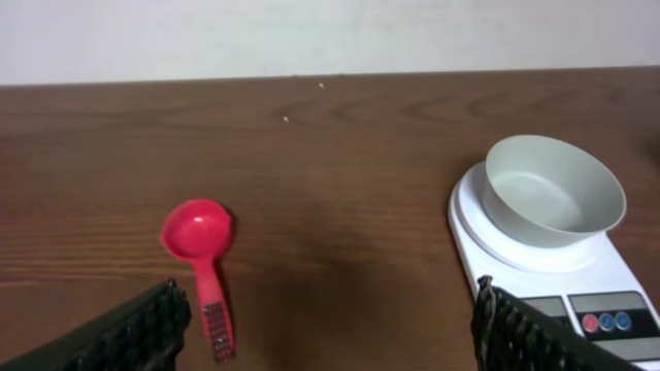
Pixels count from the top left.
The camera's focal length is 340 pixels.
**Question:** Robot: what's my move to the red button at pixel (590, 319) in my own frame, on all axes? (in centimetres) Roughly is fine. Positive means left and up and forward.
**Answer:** [-22, -16, 14]

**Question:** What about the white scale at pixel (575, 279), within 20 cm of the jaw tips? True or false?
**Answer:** false

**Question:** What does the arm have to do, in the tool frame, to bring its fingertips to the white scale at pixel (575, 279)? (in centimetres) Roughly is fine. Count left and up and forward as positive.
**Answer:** [-22, -14, 17]

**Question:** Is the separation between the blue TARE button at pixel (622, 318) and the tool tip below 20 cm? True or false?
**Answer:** false

